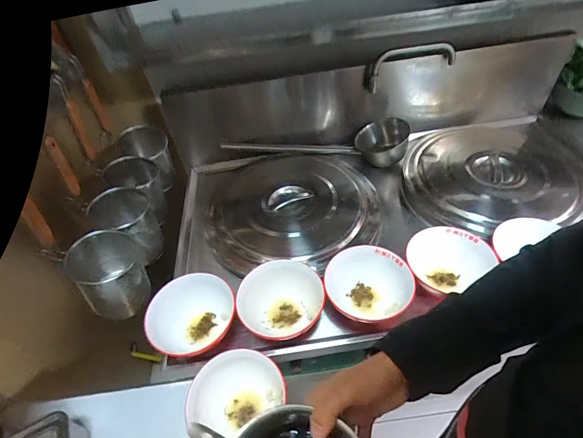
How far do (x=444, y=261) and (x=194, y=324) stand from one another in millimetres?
545

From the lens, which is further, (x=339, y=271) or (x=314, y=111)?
(x=314, y=111)

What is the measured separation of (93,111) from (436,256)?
2.679ft

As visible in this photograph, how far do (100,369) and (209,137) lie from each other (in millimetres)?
712

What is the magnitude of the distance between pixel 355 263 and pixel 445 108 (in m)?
0.575

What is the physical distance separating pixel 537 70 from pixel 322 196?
2.240 feet

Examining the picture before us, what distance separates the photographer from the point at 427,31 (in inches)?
28.02

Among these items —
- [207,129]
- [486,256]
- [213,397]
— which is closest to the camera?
[213,397]

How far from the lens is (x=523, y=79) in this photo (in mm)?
914

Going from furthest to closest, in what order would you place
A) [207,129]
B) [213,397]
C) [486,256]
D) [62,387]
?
[207,129] → [62,387] → [486,256] → [213,397]

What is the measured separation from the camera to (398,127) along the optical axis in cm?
97.0

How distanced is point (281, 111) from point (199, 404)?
78.3 centimetres

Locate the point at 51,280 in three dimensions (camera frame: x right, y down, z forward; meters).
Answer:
(-0.578, 0.149, 0.811)

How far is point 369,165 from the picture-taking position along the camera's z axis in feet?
3.157

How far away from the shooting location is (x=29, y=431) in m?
0.560

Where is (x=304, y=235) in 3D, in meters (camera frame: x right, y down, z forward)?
(0.031, 0.038, 0.773)

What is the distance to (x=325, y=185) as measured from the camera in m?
0.885

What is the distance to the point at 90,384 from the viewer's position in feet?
2.819

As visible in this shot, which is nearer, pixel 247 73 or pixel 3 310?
pixel 3 310

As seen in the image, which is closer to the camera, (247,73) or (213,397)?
(213,397)

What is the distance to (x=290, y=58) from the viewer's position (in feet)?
2.688

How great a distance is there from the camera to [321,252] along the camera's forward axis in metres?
0.765

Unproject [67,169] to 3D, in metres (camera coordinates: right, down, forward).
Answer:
(-0.422, -0.093, 0.633)
